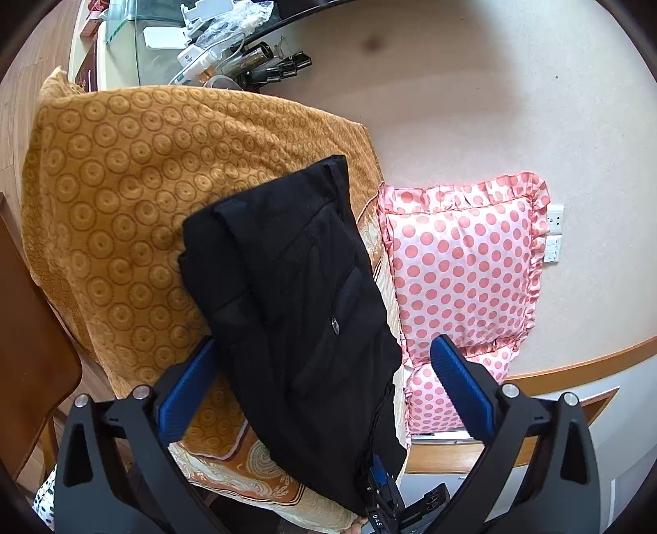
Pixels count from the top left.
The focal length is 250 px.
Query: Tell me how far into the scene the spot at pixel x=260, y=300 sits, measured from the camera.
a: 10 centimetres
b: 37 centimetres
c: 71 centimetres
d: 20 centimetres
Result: a: 10 centimetres
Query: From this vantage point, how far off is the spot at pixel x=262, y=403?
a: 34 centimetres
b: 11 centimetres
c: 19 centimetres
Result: b: 11 centimetres
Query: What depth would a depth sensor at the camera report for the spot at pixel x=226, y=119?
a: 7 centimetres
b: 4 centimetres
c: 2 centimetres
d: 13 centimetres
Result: d: 13 centimetres
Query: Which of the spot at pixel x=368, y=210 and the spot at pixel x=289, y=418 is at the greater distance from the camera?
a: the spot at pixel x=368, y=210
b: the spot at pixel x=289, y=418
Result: a: the spot at pixel x=368, y=210
